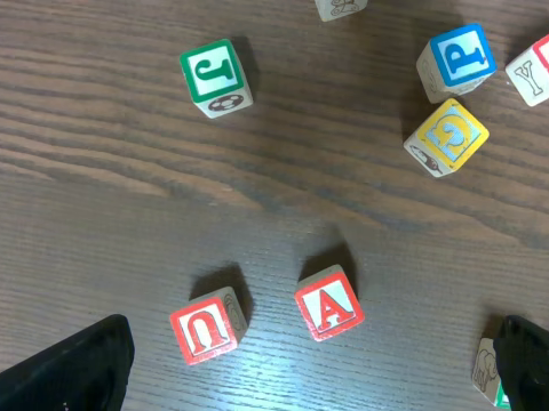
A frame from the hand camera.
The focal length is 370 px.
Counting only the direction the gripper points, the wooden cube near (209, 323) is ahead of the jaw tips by 8.1 centimetres.
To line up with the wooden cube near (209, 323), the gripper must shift left.
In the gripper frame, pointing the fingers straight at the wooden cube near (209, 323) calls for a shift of 5.3 centimetres to the left and 7.3 centimetres down.
